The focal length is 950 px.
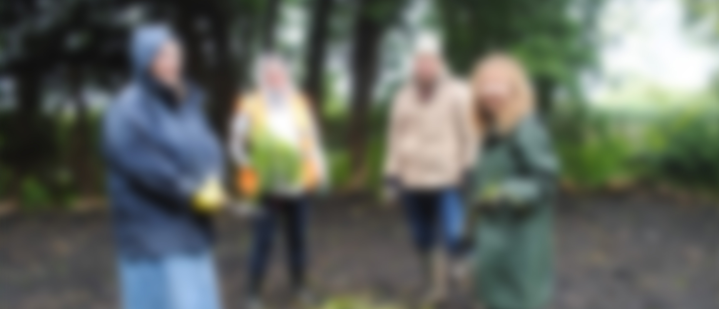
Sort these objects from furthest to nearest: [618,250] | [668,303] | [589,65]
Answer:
[589,65]
[618,250]
[668,303]

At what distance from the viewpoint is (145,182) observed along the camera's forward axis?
3697 mm

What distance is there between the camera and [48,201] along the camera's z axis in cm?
1218

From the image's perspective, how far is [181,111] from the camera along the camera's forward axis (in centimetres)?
386

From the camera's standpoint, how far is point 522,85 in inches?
157

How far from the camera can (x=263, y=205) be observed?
558 cm

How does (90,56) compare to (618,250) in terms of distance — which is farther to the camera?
(90,56)

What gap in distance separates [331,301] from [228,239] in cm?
354

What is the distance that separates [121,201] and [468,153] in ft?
8.26

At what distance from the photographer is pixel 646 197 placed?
12125 millimetres

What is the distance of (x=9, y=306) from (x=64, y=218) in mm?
4530

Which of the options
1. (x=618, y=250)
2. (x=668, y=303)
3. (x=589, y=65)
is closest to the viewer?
(x=668, y=303)

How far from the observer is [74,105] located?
41.2 feet

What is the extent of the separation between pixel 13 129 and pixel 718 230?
870 centimetres

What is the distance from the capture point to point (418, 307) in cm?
616

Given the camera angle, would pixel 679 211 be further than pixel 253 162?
Yes

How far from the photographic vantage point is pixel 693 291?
7023mm

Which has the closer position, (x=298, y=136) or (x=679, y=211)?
(x=298, y=136)

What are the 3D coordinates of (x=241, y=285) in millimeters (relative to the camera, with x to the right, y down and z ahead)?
(-885, 987, 7098)

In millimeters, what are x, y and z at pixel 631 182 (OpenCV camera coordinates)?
(3747, 380, 13047)

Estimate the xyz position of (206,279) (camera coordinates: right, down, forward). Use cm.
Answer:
(-64, 53, 396)

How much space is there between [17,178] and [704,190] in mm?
8956

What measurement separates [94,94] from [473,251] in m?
9.03
